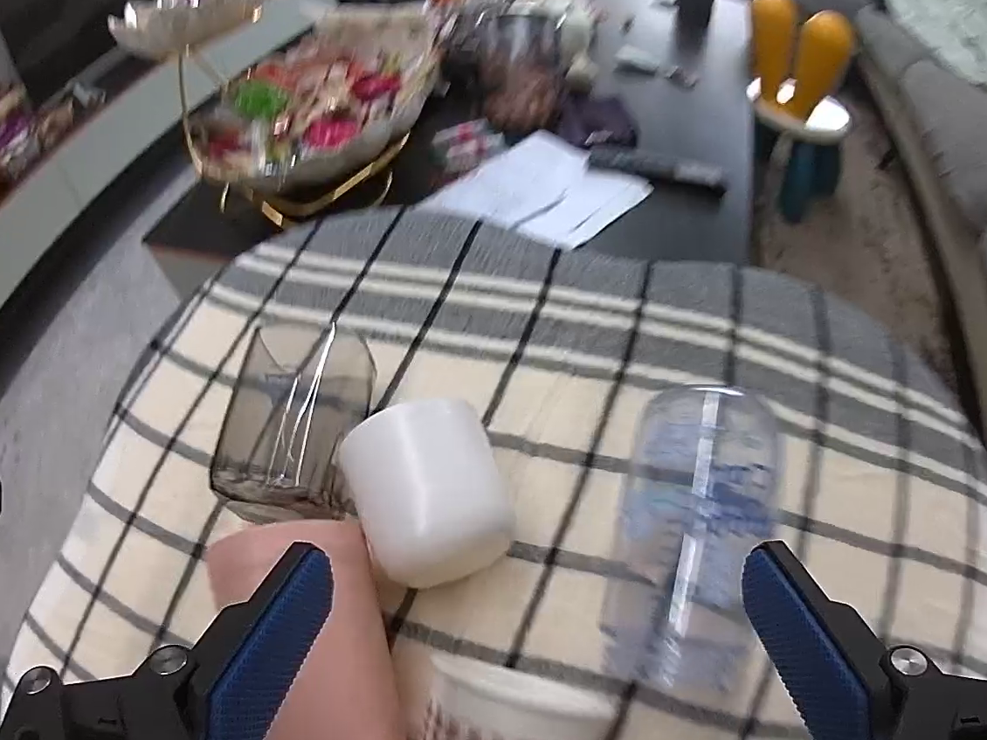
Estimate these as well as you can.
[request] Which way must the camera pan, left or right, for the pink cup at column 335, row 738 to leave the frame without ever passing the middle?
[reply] right
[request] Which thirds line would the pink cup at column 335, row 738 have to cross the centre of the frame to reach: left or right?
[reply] right
